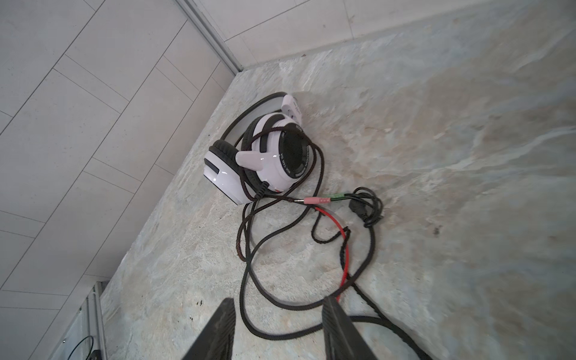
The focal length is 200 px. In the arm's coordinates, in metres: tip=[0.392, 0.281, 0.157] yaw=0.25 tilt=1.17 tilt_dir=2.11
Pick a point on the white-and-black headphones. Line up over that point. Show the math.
White-and-black headphones: pixel (265, 149)
Going straight down, the gripper lands at: (358, 327)
Error right in the picture ≈ -0.045 m
Error up in the picture ≈ 0.164 m
Picture right, in the arm's axes = (cos(yaw), sin(yaw)) = (cos(0.25), sin(0.25)) = (0.969, 0.247)
Picture up, in the arm's axes = (-sin(yaw), cos(yaw)) = (-0.247, 0.969)
Move = error right * picture right + error up * picture up = -0.045 * (0.969, 0.247) + 0.164 * (-0.247, 0.969) = (-0.084, 0.148) m
Target = tip + move = (0.392, 0.281) + (-0.084, 0.148) = (0.308, 0.429) m
Length of the move = sqrt((-0.084)^2 + 0.148^2) = 0.170 m
Already lined up (within 0.02 m)? 0.170 >= 0.02, so no
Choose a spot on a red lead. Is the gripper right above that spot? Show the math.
Red lead: pixel (347, 266)
Going straight down, the gripper lands at: (358, 327)
Error right in the picture ≈ 0.002 m
Error up in the picture ≈ 0.050 m
Picture right, in the arm's axes = (cos(yaw), sin(yaw)) = (cos(0.25), sin(0.25)) = (0.969, 0.247)
Picture up, in the arm's axes = (-sin(yaw), cos(yaw)) = (-0.247, 0.969)
Move = error right * picture right + error up * picture up = 0.002 * (0.969, 0.247) + 0.050 * (-0.247, 0.969) = (-0.010, 0.049) m
Target = tip + move = (0.392, 0.281) + (-0.010, 0.049) = (0.382, 0.330) m
Length of the move = sqrt((-0.010)^2 + 0.049^2) = 0.050 m
Lined up (within 0.02 m)? 0.050 >= 0.02, so no
